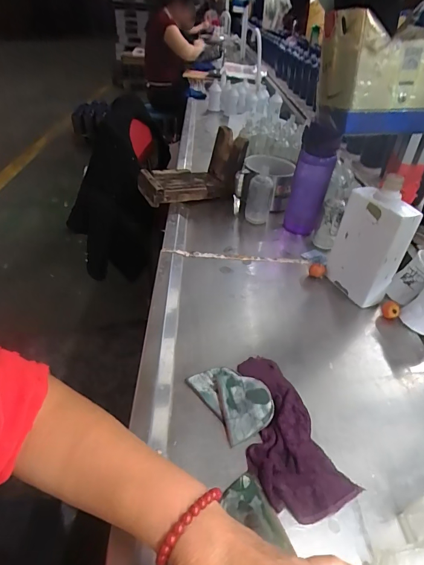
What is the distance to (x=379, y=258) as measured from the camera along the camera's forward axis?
0.557 meters

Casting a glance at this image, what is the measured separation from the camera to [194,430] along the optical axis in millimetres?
407

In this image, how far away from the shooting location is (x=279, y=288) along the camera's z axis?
2.101 ft

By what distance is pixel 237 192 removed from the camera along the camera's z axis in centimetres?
87.8

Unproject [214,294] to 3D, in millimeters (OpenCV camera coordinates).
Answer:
(5, 21, 617)

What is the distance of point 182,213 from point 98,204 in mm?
632

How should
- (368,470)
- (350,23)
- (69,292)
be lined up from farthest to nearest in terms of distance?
(69,292), (350,23), (368,470)

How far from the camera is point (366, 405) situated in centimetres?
45.8

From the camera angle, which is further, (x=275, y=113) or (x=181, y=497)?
(x=275, y=113)

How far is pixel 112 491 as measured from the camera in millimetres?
271

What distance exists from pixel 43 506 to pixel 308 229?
683 millimetres

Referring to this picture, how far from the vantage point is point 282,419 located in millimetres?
411

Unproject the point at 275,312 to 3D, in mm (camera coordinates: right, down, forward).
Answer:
(102, 48, 581)

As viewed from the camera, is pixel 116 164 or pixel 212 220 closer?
pixel 212 220

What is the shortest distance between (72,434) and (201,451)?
147 mm

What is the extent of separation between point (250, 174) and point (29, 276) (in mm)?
1386

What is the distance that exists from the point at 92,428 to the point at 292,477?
0.669ft

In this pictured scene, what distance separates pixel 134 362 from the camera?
4.033ft

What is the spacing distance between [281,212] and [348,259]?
289mm

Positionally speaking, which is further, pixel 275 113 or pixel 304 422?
pixel 275 113

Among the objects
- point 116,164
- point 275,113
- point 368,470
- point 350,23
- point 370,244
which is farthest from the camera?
point 275,113

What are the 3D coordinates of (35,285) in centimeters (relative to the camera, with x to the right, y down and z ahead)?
(-85.4, 1.6, 174.0)

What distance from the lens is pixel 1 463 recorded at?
0.286m
